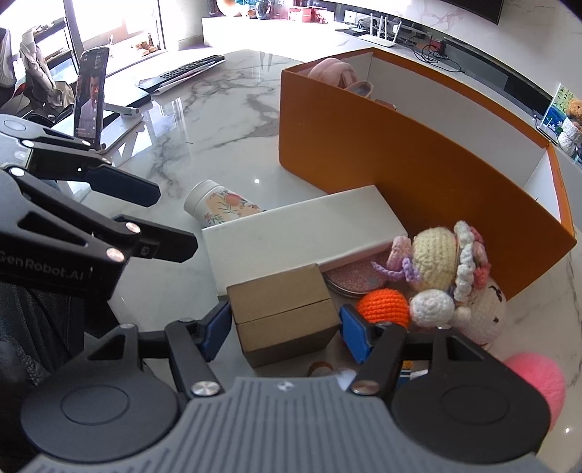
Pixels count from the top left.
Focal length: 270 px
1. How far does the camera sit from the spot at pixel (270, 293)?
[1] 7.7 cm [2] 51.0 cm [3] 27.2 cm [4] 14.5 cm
[4] 14.5 cm
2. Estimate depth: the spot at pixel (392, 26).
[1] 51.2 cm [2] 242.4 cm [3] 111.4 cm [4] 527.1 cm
[3] 111.4 cm
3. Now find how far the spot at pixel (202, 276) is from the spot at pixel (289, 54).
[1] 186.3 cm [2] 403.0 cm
[1] 186.3 cm
